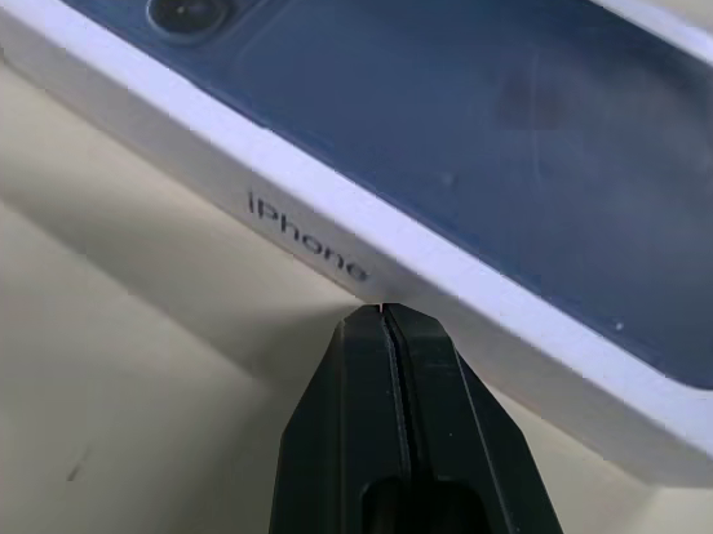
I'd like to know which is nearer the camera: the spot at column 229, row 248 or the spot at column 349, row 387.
spot at column 349, row 387
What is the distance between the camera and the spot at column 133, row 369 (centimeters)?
9.3
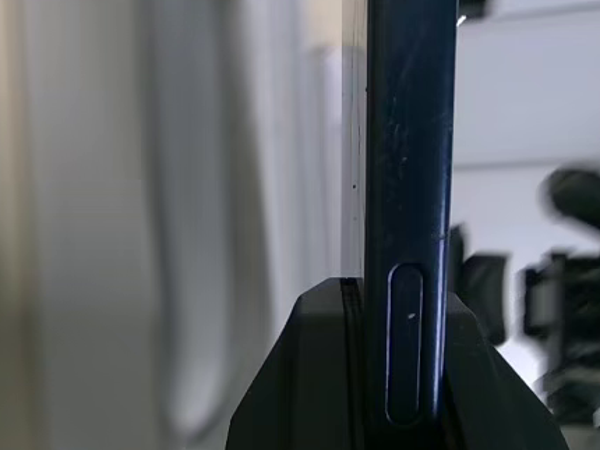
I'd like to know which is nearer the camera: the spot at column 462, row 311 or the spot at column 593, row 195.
spot at column 462, row 311
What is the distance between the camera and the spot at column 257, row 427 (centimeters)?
6.2
